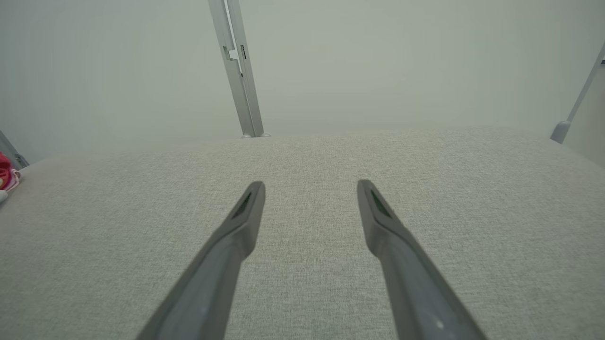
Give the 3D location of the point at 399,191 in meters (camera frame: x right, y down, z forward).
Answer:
(0.110, 0.025, 0.268)

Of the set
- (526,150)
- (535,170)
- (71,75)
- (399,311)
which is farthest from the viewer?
(71,75)

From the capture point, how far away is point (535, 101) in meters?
0.637

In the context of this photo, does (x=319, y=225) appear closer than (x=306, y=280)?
No

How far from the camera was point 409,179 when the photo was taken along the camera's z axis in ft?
0.933

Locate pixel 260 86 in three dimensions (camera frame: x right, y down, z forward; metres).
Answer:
(-0.125, -0.245, 0.686)

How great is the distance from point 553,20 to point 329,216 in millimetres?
770

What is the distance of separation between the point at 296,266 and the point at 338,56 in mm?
580

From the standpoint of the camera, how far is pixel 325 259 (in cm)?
20.5

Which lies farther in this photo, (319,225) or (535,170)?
(535,170)

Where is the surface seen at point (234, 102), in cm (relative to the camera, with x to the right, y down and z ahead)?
(-21.0, -20.8, 71.7)

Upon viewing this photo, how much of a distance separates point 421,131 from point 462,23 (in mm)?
369

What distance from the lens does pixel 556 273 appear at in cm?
17.7

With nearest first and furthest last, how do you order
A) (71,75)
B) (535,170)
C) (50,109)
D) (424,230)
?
1. (424,230)
2. (535,170)
3. (71,75)
4. (50,109)

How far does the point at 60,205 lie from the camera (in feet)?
1.007

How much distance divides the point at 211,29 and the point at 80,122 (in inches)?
24.04

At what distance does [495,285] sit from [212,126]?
2.551ft

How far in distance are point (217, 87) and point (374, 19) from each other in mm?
467

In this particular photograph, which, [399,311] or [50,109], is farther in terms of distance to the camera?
[50,109]

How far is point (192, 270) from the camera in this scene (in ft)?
0.215

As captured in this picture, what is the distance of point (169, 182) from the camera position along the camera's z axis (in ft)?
1.064

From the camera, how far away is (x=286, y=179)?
30.6cm

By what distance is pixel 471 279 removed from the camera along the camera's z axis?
0.181 m
